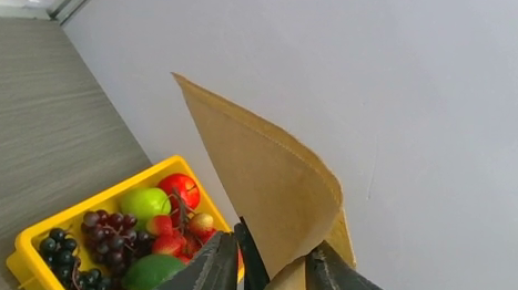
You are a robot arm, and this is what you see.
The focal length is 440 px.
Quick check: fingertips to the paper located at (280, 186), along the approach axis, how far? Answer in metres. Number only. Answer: 0.007
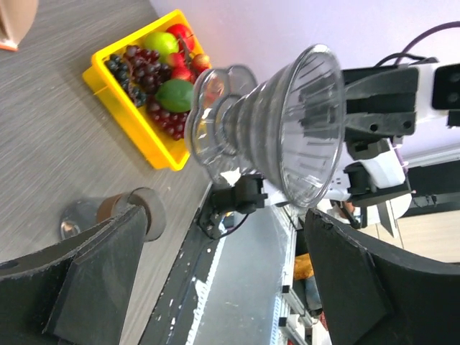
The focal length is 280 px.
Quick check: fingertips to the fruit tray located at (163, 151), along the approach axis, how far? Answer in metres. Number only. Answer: 0.288
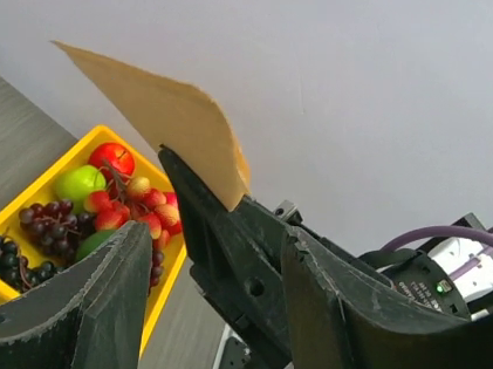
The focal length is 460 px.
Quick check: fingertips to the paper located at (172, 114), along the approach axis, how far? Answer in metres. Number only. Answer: 0.057
